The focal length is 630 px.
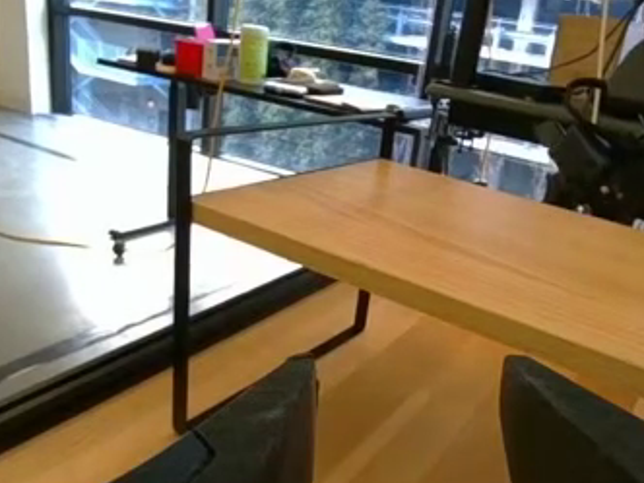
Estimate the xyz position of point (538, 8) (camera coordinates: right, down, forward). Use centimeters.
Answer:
(84.1, -90.1, 243.9)

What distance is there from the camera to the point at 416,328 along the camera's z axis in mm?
553

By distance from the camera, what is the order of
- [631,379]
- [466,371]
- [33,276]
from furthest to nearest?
[33,276]
[466,371]
[631,379]

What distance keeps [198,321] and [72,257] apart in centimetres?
250.4

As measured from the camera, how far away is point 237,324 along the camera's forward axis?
50.7 cm

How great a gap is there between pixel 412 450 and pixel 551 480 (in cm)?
32.7

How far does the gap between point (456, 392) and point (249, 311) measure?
180mm

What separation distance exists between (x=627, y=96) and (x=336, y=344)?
30.6 cm

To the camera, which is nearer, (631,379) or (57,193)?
(631,379)

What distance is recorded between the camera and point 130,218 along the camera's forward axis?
10.810 ft

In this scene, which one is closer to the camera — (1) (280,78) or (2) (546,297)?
(2) (546,297)

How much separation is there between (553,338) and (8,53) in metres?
5.222

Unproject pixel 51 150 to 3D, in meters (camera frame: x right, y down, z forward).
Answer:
(-1.777, -0.595, 4.260)

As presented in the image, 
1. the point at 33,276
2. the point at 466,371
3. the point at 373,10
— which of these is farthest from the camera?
the point at 373,10

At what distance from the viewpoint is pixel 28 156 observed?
412.2 cm

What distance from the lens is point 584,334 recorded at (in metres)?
0.192

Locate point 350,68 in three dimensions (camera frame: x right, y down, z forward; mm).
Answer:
(158, -937, 3478)

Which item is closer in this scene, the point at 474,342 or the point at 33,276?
the point at 474,342

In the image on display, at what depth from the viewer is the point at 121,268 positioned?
8.892ft

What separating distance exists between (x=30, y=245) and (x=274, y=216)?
2.888 m

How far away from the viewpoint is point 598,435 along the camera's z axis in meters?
0.070

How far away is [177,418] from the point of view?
1.259 feet

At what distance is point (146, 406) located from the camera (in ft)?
1.311
